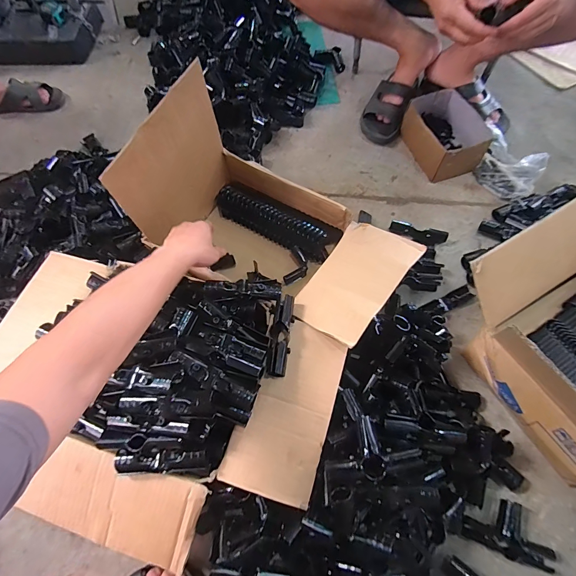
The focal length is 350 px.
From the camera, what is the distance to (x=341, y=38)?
1.07 m

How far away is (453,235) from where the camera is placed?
2.637 ft

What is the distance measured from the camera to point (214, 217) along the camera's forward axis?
0.82 metres

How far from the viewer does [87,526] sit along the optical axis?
20.18 inches

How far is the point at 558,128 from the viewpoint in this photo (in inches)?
36.09

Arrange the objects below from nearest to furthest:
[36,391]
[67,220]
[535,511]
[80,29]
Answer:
[36,391]
[535,511]
[67,220]
[80,29]

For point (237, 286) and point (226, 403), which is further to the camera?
point (237, 286)

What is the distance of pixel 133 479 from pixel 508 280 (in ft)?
2.14

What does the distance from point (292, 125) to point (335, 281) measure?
56.0cm

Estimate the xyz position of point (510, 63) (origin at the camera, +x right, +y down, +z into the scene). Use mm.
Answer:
(658, -665, 1023)

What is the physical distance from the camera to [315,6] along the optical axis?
2.510 ft

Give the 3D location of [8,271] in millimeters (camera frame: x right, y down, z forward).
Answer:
(-583, -34, 721)

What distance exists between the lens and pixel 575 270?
1.999 ft

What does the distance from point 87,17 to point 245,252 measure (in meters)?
0.97

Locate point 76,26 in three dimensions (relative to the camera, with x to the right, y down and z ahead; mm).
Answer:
(-648, -799, 1057)

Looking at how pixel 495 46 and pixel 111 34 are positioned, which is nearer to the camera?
pixel 495 46

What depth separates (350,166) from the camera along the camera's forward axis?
902 millimetres

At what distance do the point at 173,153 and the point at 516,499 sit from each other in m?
0.82

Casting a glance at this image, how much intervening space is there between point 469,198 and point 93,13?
1270 mm

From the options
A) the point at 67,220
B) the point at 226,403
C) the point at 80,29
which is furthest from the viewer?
the point at 80,29

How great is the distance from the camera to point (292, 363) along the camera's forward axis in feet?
1.82

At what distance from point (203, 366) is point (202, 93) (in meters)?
0.46

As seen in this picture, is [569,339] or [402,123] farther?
[402,123]
